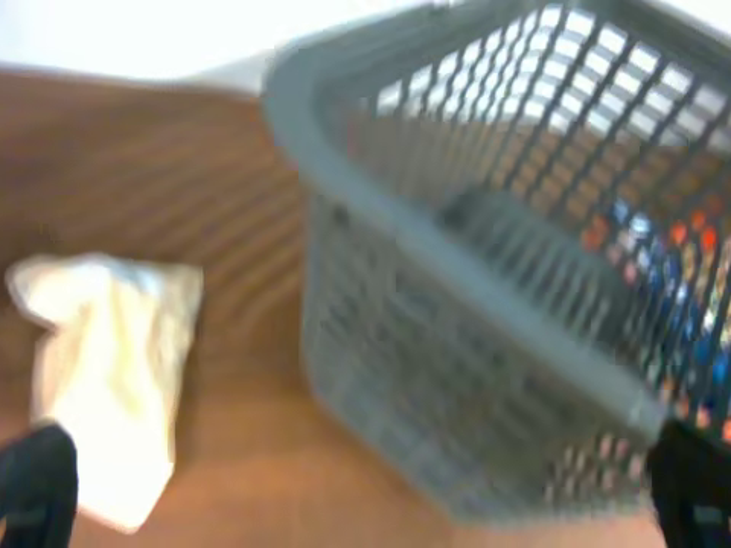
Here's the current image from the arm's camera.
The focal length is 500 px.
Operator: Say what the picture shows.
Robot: The picture is a blurry close view of a grey plastic basket and a cream-coloured crumpled item on a brown wooden surface, with dark gripper tips at the edges.
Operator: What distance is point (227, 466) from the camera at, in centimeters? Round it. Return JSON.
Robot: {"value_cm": 38}
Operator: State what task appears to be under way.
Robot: The gripper seems to be handling a pale, crumpled item near a basket, perhaps to pick it up or put it in the basket.
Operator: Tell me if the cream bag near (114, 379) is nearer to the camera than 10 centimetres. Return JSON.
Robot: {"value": false}
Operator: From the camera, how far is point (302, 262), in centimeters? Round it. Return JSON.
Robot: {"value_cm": 51}
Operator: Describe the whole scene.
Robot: A grey plastic basket with slatted, perforated sides stands on a brown wooden surface, with a pale cream and white crumpled item to its left. Blurry multicoloured things show through the basket's side at the right, and the background at the top is bright white. Two dark gripper fingertips poke in at the lower left and lower right edges.
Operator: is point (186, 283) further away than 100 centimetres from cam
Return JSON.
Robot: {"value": false}
